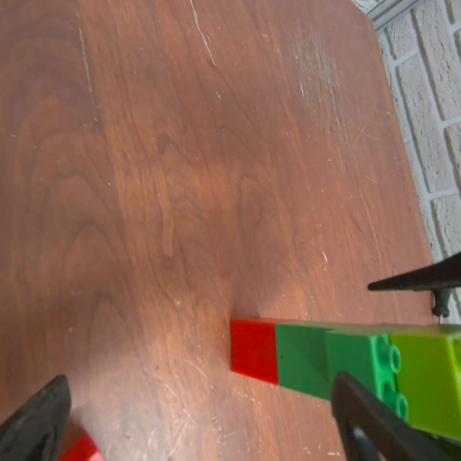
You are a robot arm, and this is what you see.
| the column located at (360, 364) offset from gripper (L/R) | Right 6 centimeters. |
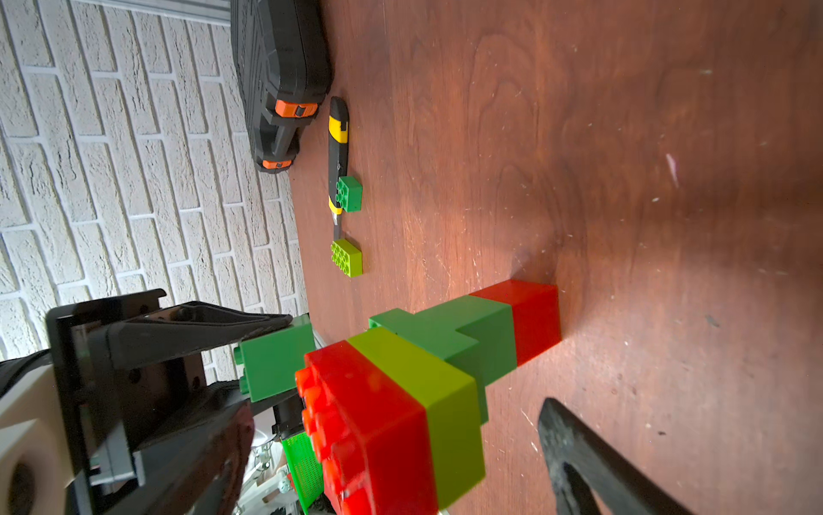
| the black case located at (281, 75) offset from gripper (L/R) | Left 14 centimeters. |
